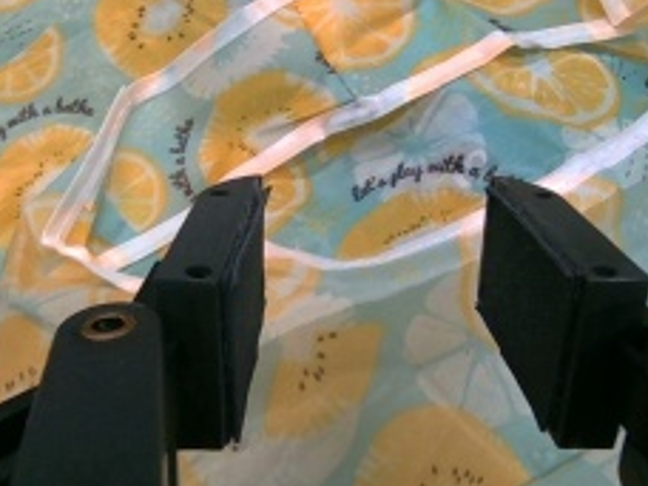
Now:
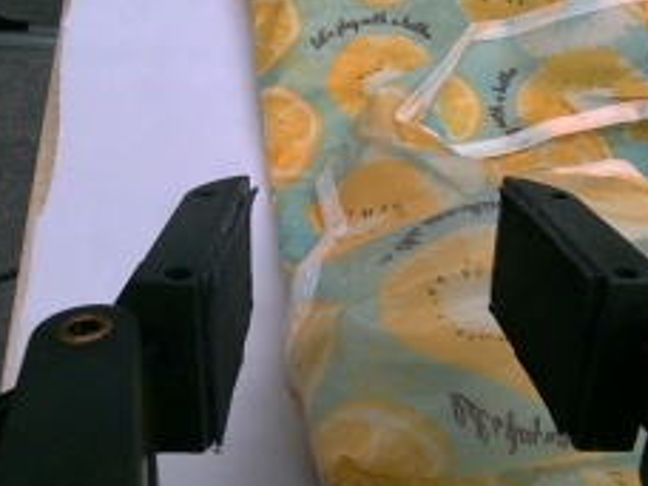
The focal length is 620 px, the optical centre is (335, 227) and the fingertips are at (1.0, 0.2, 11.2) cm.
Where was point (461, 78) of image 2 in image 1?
[133, 151]
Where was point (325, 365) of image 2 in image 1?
out of view
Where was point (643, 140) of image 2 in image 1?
[339, 155]
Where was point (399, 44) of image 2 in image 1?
[57, 134]
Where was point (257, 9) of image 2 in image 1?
out of view
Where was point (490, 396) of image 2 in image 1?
out of view
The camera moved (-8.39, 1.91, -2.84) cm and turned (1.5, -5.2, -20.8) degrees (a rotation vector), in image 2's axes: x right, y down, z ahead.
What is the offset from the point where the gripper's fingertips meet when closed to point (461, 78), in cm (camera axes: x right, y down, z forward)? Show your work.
Match in image 1: (133, 151)
Lens distortion: small
Without the rotation = (133, 151) rotated by (-1.5, 5.2, 20.8) degrees = (229, 114)
Shift in x = 229 - 461 = -232 px
Pixels from centre = 229 - 335 = -106 px
Depth = (focal length * move right - pixels from centre * move ahead) / shift = (620 * (-8.39) - (-106) * (-2.84)) / (-232) = (-5201.8 - 301.04) / (-232) = -5502.84 / (-232) = 23.7 cm
Right of the camera = (x - centre x) * depth / focal length = (461 - 335) * 23.7 / 620 = 4.8 cm
Down from the camera = (y - centre y) * depth / focal length = (78 - 227) * 23.7 / 620 = -5.7 cm
From the fingertips = (right, down, depth) - fingertips = (4.8, -5.7, 23.7) - (1.0, 0.2, 11.2) = (3.8, -5.9, 12.5) cm
Between the fingers? no
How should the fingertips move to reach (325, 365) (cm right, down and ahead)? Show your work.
Match in image 1: out of view, so can't triangulate
Depth ≈ 14.1 cm
Right of the camera = (x - centre x) * depth / focal length = (325 - 335) * 14.1 / 620 = -0.2 cm
Down from the camera = (y - centre y) * depth / focal length = (365 - 227) * 14.1 / 620 = 3.1 cm
From the fingertips = (right, down, depth) - fingertips = (-0.2, 3.1, 14.1) - (1.0, 0.2, 11.2) = (-1.2, 2.9, 2.9) cm
Between the fingers? no
